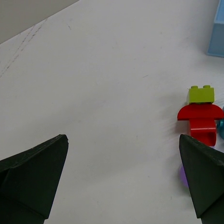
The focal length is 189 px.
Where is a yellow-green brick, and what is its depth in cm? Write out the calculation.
Position in the image: (201, 94)
Opposite edges: (188, 95), (214, 94)
Apparent span = sqrt((214 - 188)^2 + (95 - 94)^2) = 26 px
Physical span: about 3.3 cm
Depth = focal length * physical span / apparent span = 189 * 3.3 / 26 = 24.0 cm
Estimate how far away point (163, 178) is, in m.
0.295
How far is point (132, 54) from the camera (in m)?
0.373
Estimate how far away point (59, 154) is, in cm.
13.5
